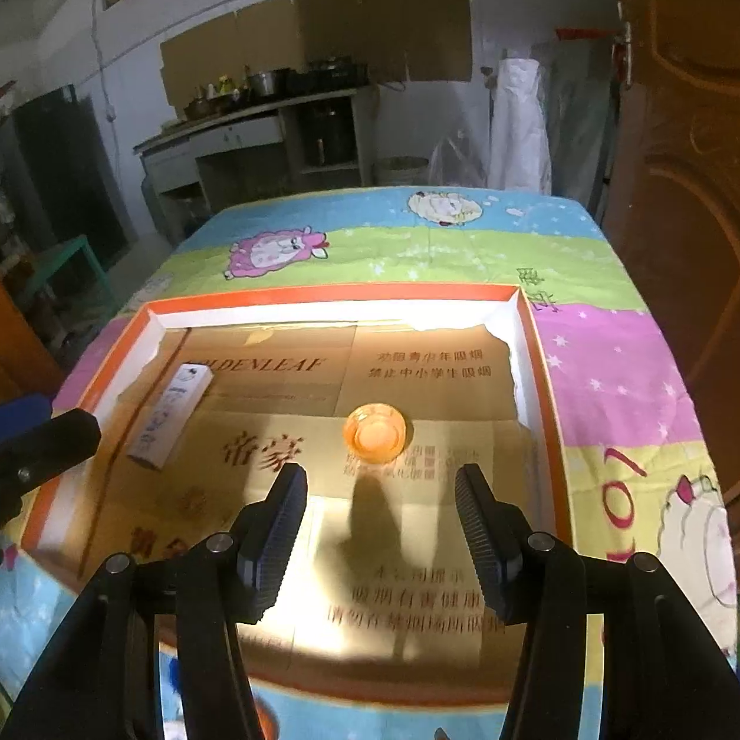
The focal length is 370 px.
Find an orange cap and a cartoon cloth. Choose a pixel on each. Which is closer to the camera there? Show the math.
Orange cap: at (376, 432), depth ≈ 18.0 cm
Cartoon cloth: at (615, 386), depth ≈ 20.3 cm
Comparison: 18.0 < 20.3
Closer to the camera: orange cap
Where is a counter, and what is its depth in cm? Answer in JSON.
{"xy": [249, 124], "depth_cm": 123.6}
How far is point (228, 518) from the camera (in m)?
0.17
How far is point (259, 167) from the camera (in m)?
1.54
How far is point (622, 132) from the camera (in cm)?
63.2
